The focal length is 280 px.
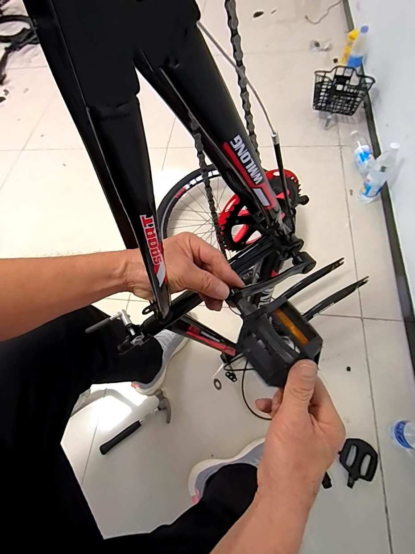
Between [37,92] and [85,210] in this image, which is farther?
[37,92]

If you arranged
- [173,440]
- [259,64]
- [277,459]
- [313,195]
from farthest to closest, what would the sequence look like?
[259,64] > [313,195] > [173,440] > [277,459]

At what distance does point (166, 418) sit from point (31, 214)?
1.142 metres

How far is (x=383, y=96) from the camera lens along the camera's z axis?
1154 millimetres

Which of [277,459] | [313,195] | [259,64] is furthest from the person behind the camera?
[259,64]

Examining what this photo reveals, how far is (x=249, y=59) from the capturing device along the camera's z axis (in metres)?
1.569

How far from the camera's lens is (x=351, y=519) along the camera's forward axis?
0.694 m

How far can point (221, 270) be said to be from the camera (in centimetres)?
33.5

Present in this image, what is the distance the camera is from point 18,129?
1576mm

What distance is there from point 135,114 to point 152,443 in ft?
2.854

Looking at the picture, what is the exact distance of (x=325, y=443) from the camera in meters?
0.257

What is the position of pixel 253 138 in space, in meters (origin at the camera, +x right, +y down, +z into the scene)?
(0.057, -0.172, 0.349)

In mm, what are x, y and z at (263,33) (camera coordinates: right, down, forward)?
(351, -1535, 1764)

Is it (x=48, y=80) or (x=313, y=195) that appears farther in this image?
(x=48, y=80)

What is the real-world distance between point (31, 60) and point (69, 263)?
93.73 inches

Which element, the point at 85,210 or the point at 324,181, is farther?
the point at 85,210

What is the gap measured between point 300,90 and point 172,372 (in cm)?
152.3

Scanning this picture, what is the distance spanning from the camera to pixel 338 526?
70.2 centimetres

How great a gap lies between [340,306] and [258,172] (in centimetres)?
85.0

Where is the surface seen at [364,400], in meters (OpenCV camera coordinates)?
(0.450, 0.353, 0.801)

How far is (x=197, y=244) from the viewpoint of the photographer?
0.340 metres

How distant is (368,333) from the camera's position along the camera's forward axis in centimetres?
87.4

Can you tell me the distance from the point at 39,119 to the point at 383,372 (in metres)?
2.003
